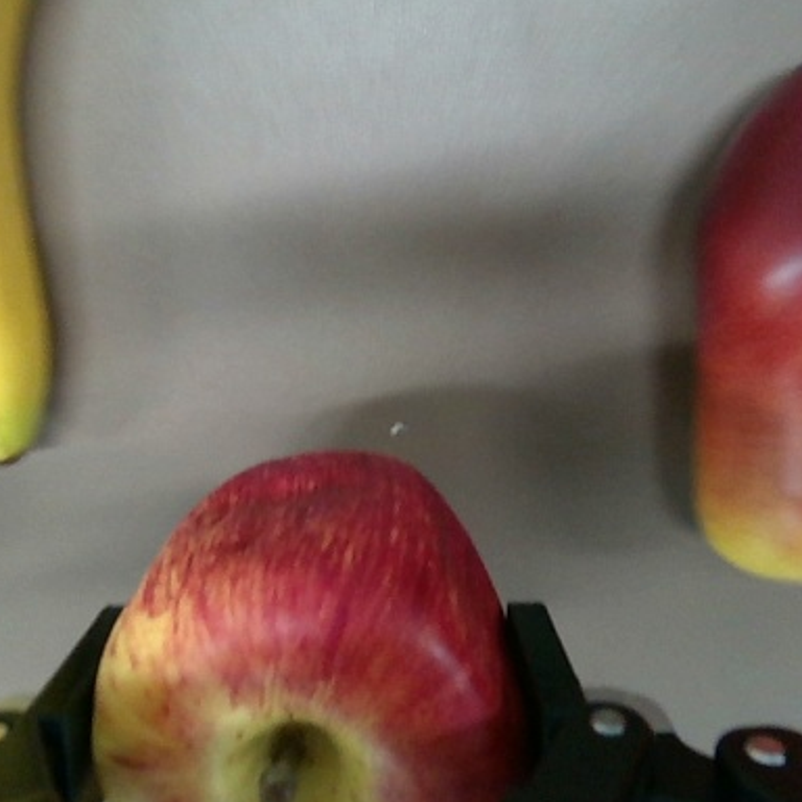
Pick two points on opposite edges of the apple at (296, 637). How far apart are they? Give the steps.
Real size ≈ 6.2 cm
Edge pixels: (111, 637), (502, 637)
Size in the image = 502 - 111 = 391 px
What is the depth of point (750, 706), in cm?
23.6
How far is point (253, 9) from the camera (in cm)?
19.3
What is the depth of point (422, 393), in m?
0.217
